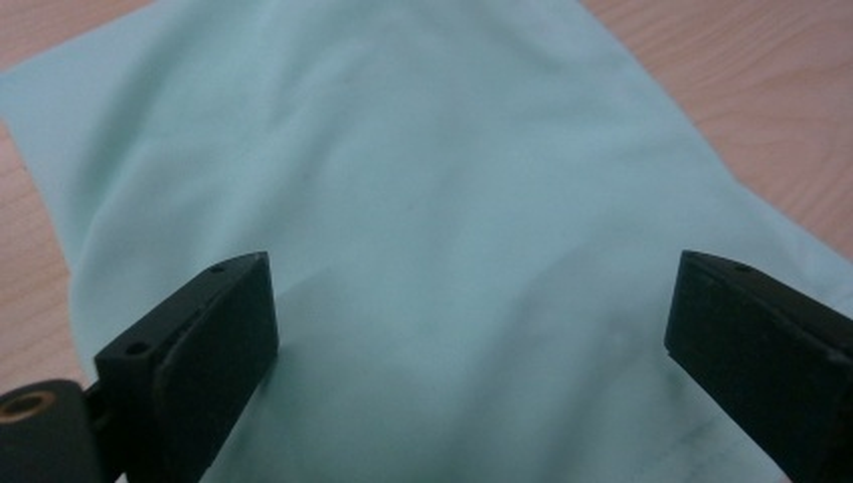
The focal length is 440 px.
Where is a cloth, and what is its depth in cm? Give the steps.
Location: (423, 202)
Edges: (61, 241), (819, 241)
Apparent span = 819 - 61 = 758 px
True span: about 21.4 cm
Depth = focal length * true span / apparent span = 440 * 21.4 / 758 = 12.4 cm
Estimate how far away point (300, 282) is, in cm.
12.0
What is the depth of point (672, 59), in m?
0.15
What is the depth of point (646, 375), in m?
0.12
